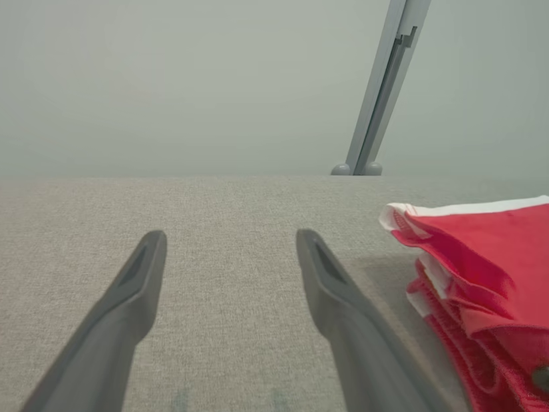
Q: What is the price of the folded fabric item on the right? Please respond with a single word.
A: Unknown
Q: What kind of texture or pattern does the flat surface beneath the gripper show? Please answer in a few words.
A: A fine, speckled grey texture
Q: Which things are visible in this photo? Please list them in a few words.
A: Gripper fingers, folded red fabric, grey surface, metal post, pale wall
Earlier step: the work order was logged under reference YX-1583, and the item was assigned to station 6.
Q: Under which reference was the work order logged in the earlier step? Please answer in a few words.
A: Reference YX-1583
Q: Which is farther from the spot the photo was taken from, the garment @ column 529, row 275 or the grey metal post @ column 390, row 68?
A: The grey metal post
